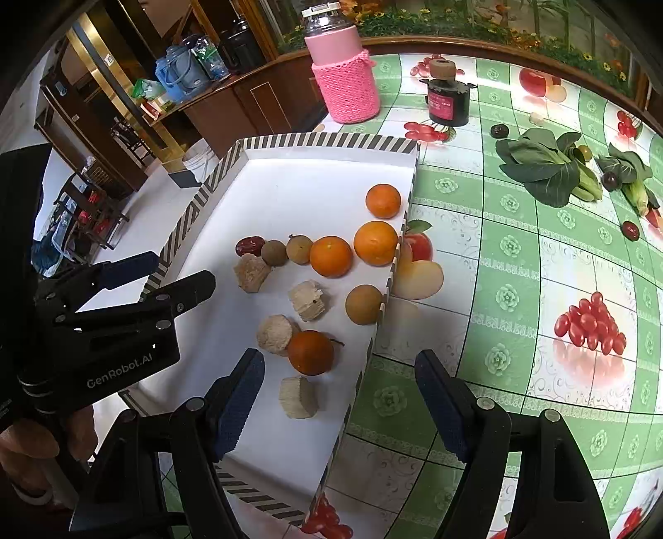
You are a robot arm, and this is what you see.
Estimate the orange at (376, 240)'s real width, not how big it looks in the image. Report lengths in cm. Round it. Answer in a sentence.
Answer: To fit around the orange at (376, 240), the fingers should spread 3 centimeters.
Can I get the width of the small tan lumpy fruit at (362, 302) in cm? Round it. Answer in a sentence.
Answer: To grasp the small tan lumpy fruit at (362, 302), the gripper must open about 2 centimeters.
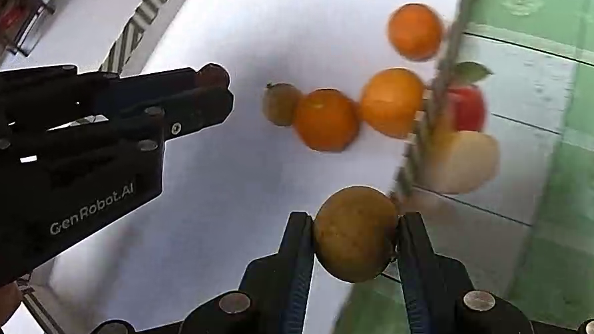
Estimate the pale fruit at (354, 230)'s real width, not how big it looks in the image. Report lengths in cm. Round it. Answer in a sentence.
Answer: To fit around the pale fruit at (354, 230), the fingers should spread 2 centimeters.
